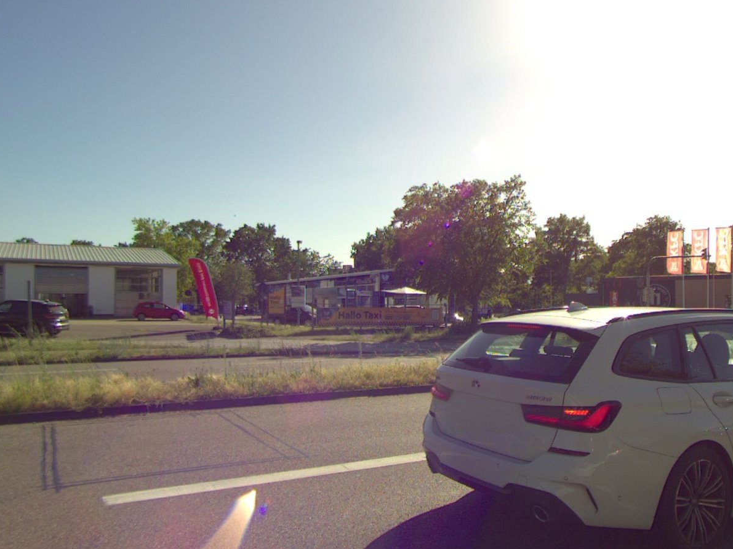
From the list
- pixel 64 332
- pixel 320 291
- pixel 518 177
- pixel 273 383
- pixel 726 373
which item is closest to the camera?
pixel 726 373

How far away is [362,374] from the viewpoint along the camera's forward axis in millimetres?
10032

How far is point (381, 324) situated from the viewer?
3505cm

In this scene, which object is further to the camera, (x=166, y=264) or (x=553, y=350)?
(x=166, y=264)

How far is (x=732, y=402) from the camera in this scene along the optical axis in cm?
374

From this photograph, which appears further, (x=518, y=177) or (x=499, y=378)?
(x=518, y=177)

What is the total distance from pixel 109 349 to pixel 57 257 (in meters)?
36.1

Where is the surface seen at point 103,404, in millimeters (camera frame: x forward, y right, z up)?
(7795, -3332, -1586)

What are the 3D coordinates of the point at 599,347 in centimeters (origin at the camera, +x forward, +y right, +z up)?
(351, 138, -41)

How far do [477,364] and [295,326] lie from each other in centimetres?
2958

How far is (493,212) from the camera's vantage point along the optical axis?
3245 cm

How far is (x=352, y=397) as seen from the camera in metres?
9.21

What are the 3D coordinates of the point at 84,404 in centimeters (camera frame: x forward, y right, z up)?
(772, -353, -158)

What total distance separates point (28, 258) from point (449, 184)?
1421 inches

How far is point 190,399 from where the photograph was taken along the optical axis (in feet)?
27.2

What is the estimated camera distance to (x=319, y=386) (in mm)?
9386

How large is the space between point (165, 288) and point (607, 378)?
55.7 m

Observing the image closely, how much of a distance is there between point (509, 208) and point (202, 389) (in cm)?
2734

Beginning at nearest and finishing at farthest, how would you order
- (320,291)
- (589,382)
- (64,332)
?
(589,382) < (64,332) < (320,291)

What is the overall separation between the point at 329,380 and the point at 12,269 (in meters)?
49.3

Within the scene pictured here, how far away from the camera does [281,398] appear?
29.0 ft

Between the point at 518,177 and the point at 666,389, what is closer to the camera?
the point at 666,389

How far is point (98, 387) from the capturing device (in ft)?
26.4
